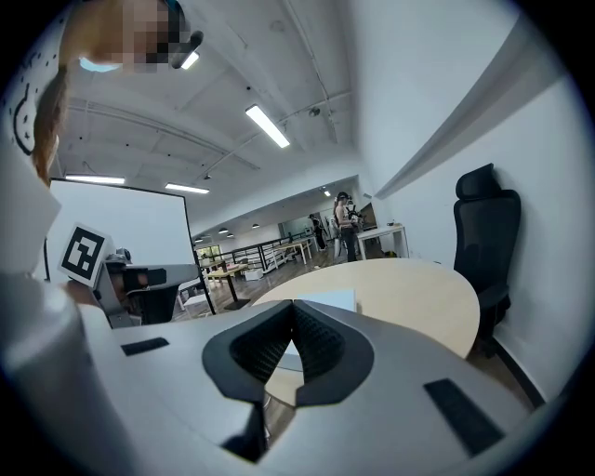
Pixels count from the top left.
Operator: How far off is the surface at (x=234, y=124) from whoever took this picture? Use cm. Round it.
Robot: It's about 226 centimetres away.
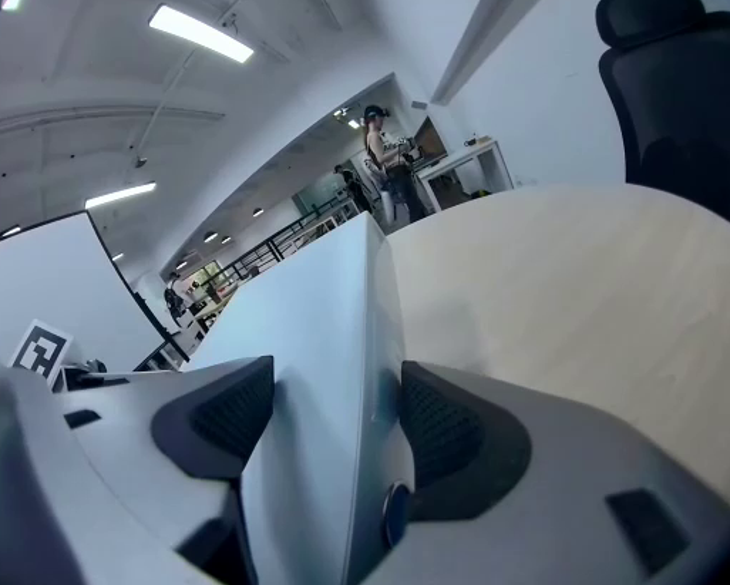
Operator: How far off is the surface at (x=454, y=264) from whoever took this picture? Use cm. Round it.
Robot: It's about 41 centimetres away.
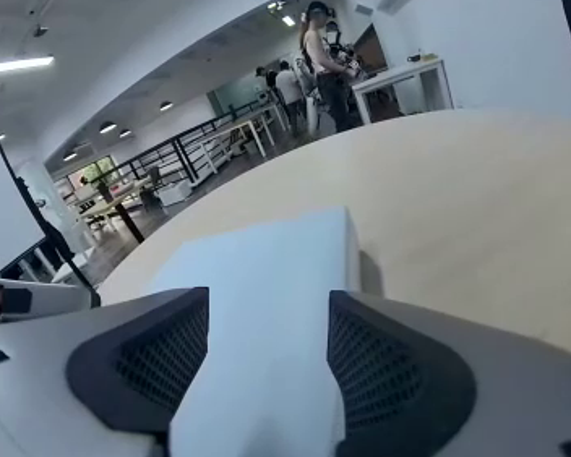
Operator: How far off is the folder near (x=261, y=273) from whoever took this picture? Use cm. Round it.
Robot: It's about 22 centimetres away.
